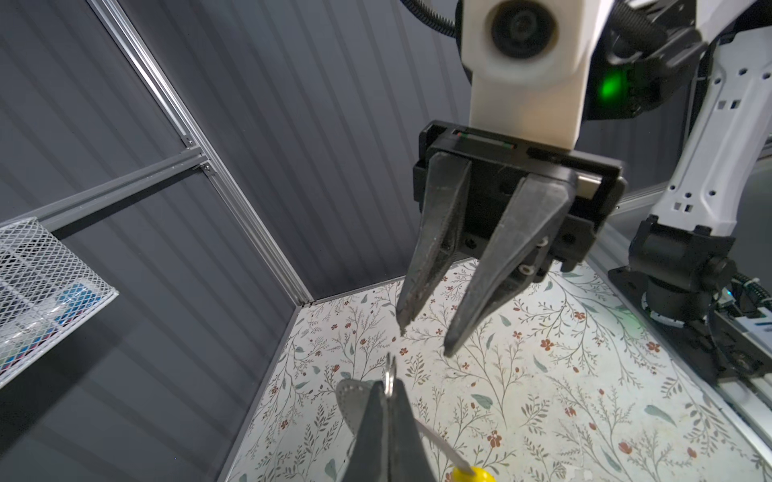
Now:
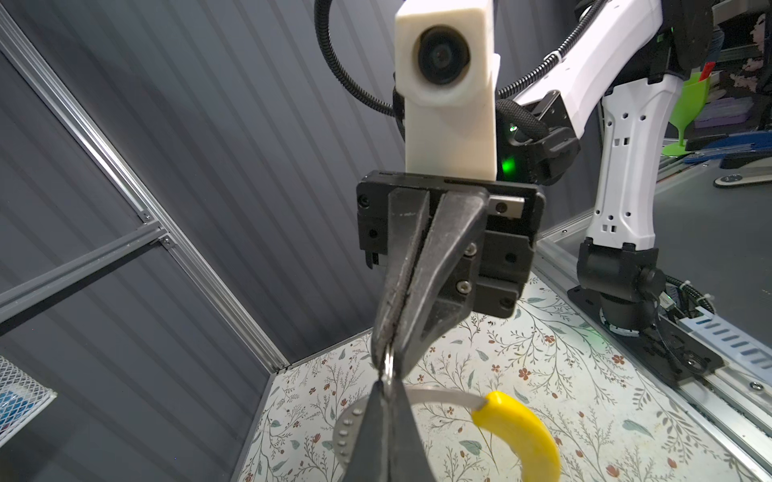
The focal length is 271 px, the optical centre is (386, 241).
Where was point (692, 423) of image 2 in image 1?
[724, 420]
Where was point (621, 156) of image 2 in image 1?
[722, 122]
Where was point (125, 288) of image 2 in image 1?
[171, 208]
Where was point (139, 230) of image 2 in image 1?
[182, 154]
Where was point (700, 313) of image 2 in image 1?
[761, 315]
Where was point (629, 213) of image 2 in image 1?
[713, 192]
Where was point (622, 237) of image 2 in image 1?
[697, 219]
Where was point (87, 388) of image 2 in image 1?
[141, 292]
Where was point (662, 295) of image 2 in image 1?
[723, 290]
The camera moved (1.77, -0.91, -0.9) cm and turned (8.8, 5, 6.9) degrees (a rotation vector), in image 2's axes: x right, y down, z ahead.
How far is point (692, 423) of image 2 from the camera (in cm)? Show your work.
Match in image 1: (724, 420)
Lens distortion: small, but non-square pixels can throw off triangulation
Estimated depth ≈ 31.1 cm
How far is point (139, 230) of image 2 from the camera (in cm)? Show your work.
Match in image 1: (182, 154)
Lens distortion: small
With the camera's turn undone = (182, 154) rotated by (-8.8, -5, -6.9) degrees = (142, 221)
Parallax in y = 221 − 230 = -9 px, too small to triangulate
Estimated depth ≈ 57.2 cm
